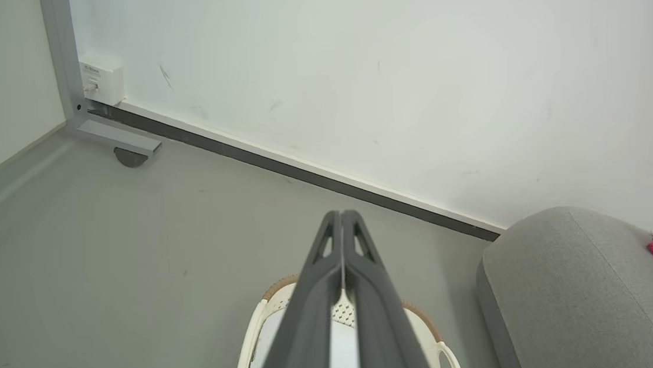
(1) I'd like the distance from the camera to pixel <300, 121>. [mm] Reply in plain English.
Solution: From the viewpoint of this photo, pixel <300, 121> is 756 mm away.
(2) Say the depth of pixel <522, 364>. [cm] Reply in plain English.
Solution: Pixel <522, 364> is at a depth of 50 cm.
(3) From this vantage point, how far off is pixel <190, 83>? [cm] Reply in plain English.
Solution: From the lens, pixel <190, 83> is about 72 cm away.
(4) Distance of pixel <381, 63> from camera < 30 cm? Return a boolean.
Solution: False
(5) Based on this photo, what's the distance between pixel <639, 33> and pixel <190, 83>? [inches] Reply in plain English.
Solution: The segment joining pixel <639, 33> and pixel <190, 83> has a length of 40 in.
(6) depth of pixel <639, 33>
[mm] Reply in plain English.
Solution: The distance from the camera to pixel <639, 33> is 556 mm.
